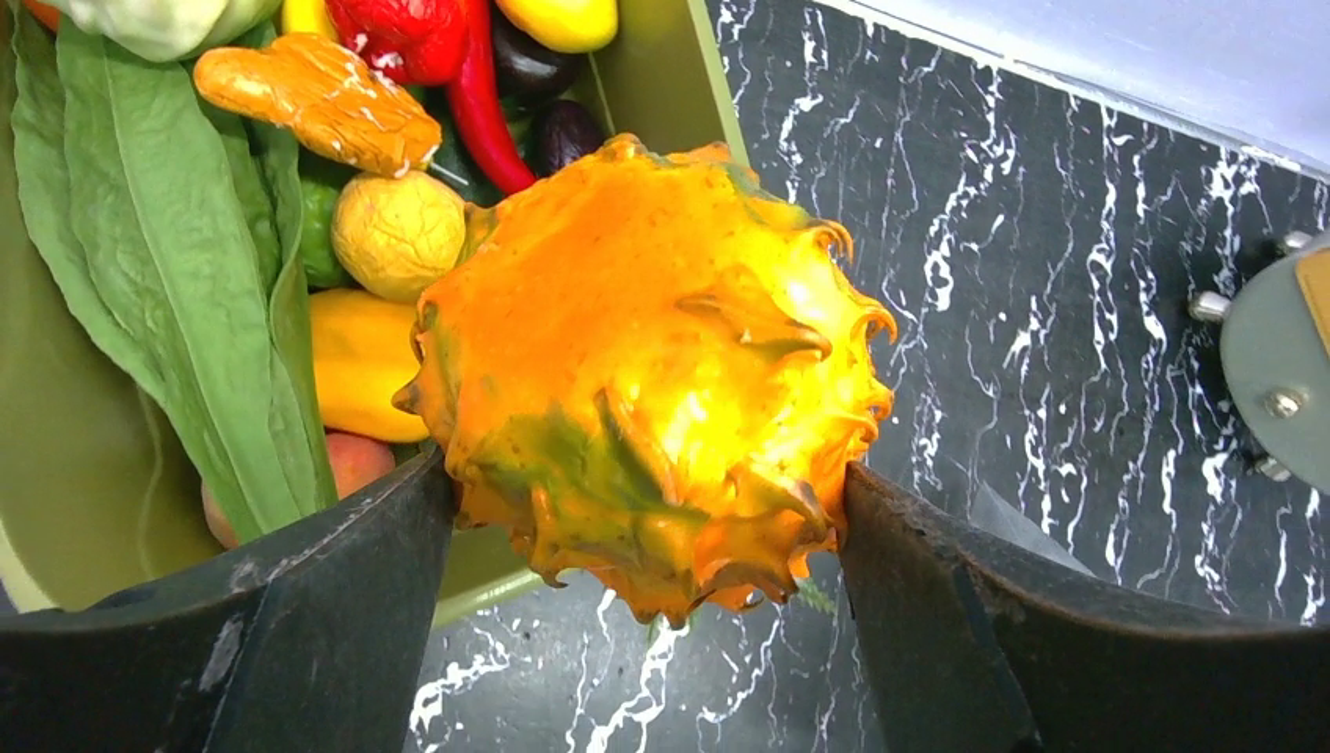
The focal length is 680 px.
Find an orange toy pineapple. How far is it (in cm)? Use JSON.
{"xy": [651, 361], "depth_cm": 10.9}
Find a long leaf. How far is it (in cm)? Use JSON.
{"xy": [173, 267], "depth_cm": 24.3}
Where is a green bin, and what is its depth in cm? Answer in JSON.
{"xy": [667, 110], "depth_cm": 30.9}
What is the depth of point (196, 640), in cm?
6.5
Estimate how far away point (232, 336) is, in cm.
24.7
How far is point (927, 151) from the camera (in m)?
0.50
